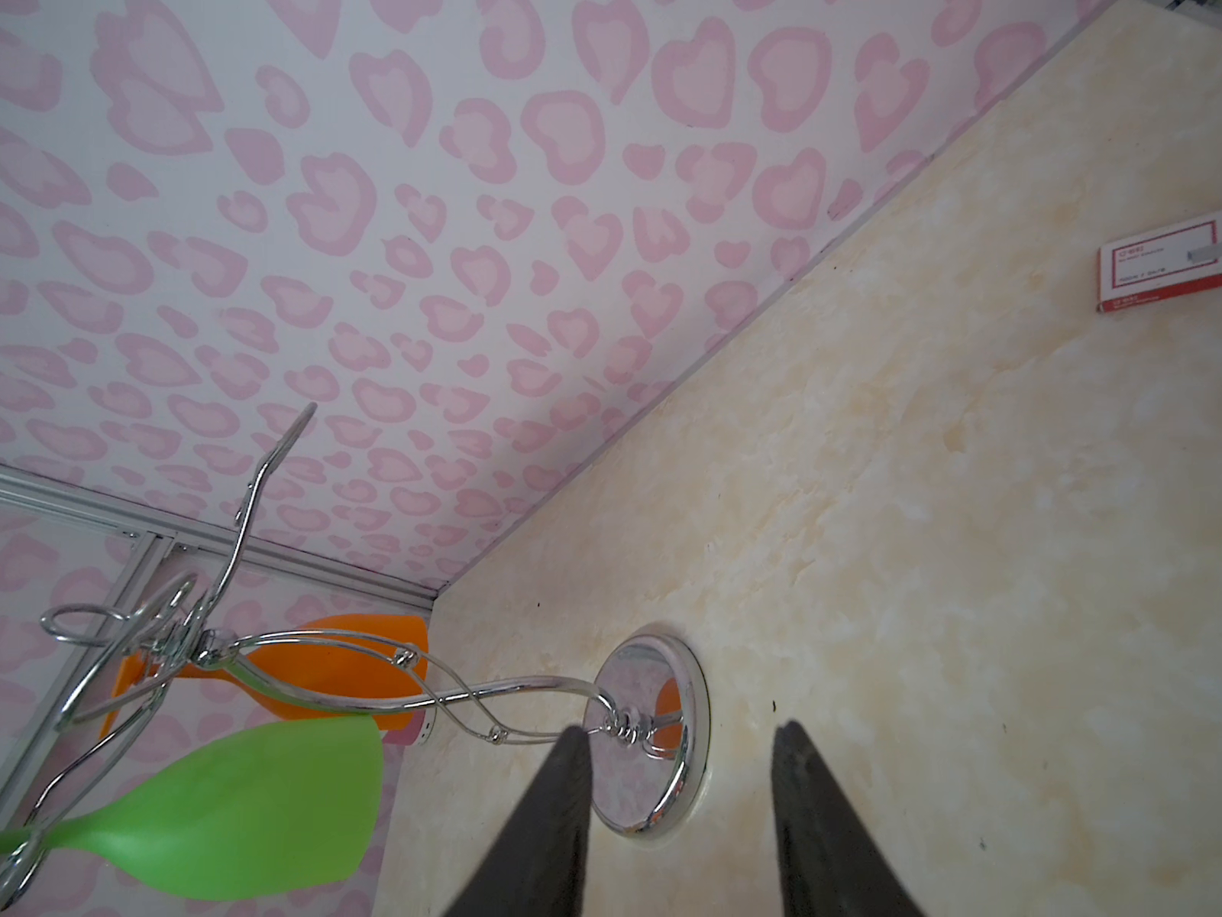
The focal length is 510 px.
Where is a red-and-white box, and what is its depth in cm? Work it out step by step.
Pixel: (1217, 250)
Opposite edges: (1178, 223), (1194, 292)
Size in the image = sqrt((1194 - 1178)^2 + (292 - 223)^2) = 71 px
Physical size ≈ 4.0 cm
Distance = focal length * physical size / size in the image = 510 * 4.0 / 71 = 28.7 cm
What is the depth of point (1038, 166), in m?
0.377
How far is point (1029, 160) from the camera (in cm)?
38.4
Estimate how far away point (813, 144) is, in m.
0.467
